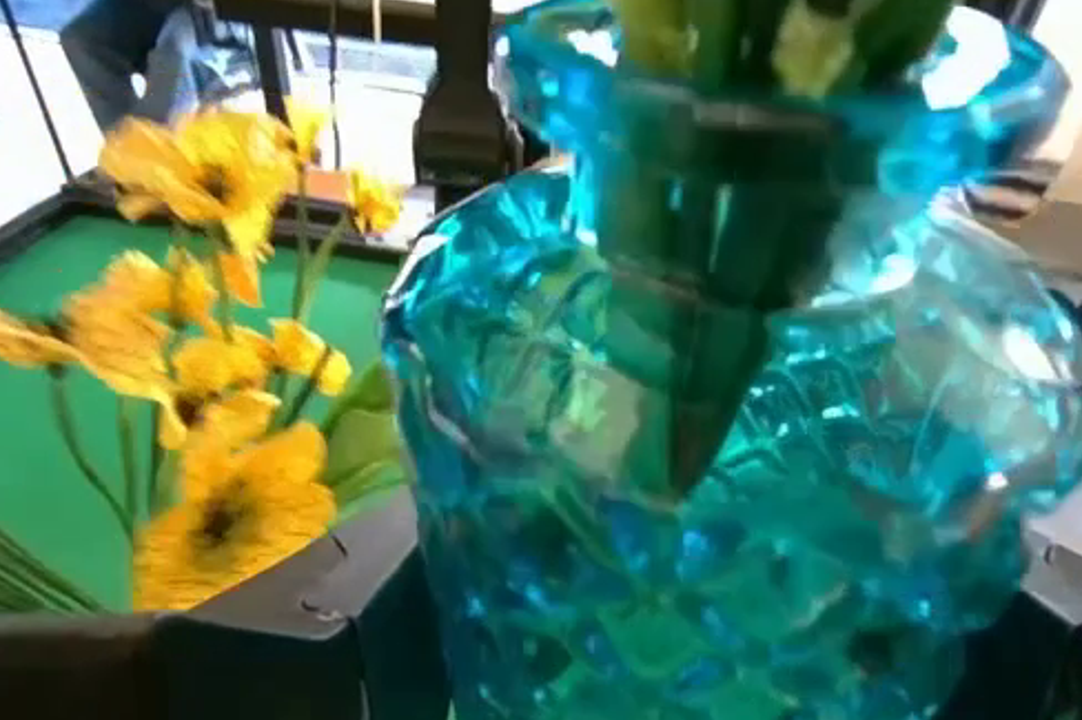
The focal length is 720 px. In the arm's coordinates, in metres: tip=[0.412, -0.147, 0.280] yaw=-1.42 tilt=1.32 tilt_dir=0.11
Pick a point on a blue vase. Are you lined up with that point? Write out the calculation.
Blue vase: at (748, 464)
Spot straight below the gripper: below the image
Offset right in the image: about -0.002 m
Offset up in the image: about -0.035 m (as if seen from straight overhead; perspective puts the point's pixel above the landing spot)
Image right, in the arm's axes = (cos(yaw), sin(yaw)) = (cos(-1.42), sin(-1.42)) = (0.150, -0.989)
Image up, in the arm's axes = (-sin(yaw), cos(yaw)) = (0.989, 0.150)
Move = offset right * image right + offset up * image up = -0.002 * (0.150, -0.989) + (-0.035) * (0.989, 0.150) = (-0.035, -0.003) m
New position = tip + move = (0.412, -0.147) + (-0.035, -0.003) = (0.377, -0.150) m
Distance to move = sqrt((-0.035)^2 + (-0.003)^2) = 0.035 m
Lined up (within 0.02 m)? 0.035 >= 0.02, so no
